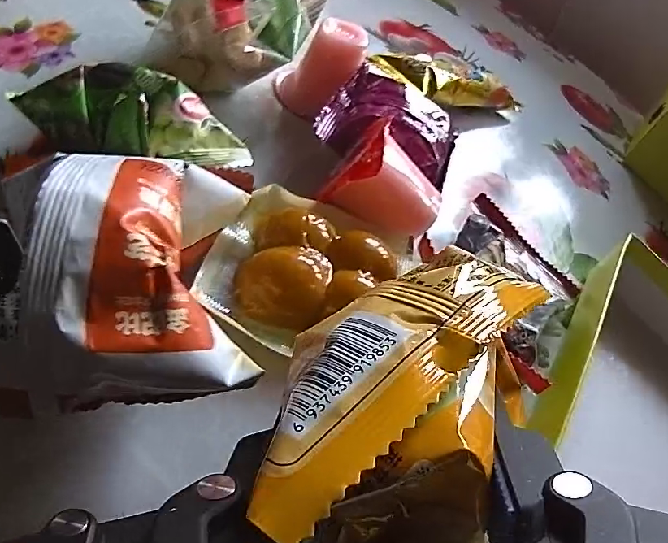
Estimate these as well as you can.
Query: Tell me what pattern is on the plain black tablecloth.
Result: The table covering isn't plain black; it's pale with colourful flowers and fruit on it.
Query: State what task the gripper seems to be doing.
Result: picking up a packaged snack
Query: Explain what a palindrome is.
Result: A palindrome is a word or phrase that reads the same forwards and backwards, such as "level".
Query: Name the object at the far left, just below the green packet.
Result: white and orange snack packet
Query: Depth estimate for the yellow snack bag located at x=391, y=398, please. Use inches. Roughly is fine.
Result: 3 inches.
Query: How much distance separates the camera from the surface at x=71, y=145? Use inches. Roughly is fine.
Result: 6 inches.
